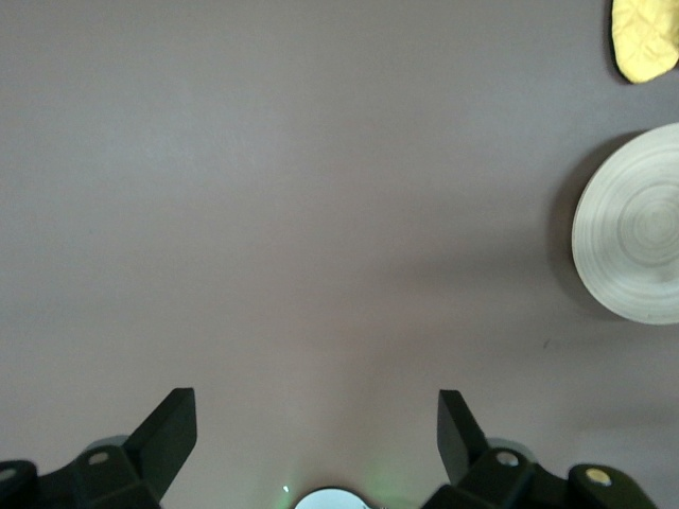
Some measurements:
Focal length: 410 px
1. So is the plate at (638, 240) further from the camera than 100 centimetres, would you say? True or false?
false
2. What depth would a depth sensor at the camera report for point (186, 270)?
65 centimetres
3. How far is point (236, 79) from where the picture was taken?
59 centimetres
4. From the camera's point of view, is point (456, 457) or point (17, 247) farther away?
point (17, 247)
5. Along the viewing direction, how far away is point (168, 284)?
65 centimetres
6. Give me the range from the camera to point (277, 138).
60 centimetres
7. Depth estimate for point (407, 225), please.
64 centimetres
